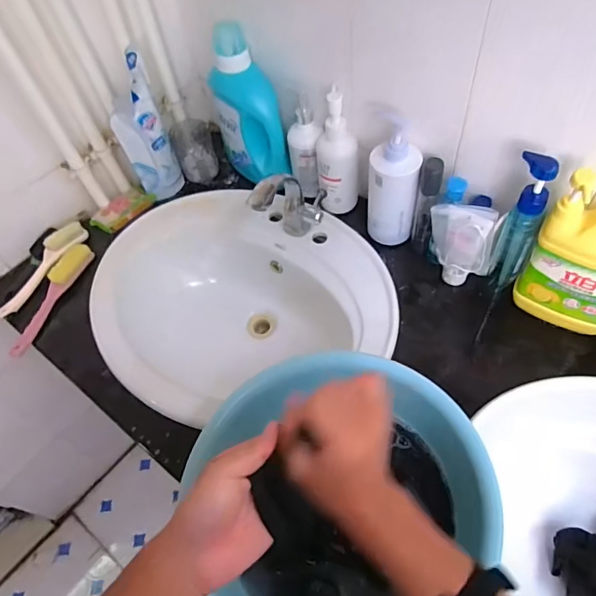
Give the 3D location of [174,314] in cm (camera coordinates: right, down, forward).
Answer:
(-22.0, 3.1, 83.9)

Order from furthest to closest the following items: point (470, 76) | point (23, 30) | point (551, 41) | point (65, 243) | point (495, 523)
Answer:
point (65, 243) > point (23, 30) > point (470, 76) > point (551, 41) > point (495, 523)

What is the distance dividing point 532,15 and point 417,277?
0.400 meters

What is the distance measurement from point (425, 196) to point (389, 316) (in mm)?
198

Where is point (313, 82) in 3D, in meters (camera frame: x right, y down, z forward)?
(0.027, -0.352, 0.766)

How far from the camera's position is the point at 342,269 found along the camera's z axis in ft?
2.610

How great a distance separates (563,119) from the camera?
566 millimetres

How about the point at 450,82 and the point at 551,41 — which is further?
the point at 450,82

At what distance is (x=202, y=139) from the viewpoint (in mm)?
930

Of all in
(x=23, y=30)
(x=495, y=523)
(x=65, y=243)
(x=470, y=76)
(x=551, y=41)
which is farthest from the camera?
(x=65, y=243)

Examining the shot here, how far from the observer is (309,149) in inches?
32.61

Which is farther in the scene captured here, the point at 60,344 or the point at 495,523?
the point at 60,344

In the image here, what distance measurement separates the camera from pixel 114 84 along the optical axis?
0.841 metres

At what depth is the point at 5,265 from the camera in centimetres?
87.8

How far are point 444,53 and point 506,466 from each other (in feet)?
1.965

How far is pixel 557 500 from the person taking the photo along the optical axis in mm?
645

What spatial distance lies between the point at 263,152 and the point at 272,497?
61.4cm

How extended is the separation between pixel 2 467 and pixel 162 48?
1.028 metres

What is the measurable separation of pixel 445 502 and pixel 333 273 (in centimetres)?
40.4

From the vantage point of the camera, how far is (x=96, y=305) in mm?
802

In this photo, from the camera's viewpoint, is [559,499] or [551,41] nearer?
[551,41]

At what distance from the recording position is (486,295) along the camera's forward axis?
0.754m

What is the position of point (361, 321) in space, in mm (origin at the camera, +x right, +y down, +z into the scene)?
(103, 38, 730)
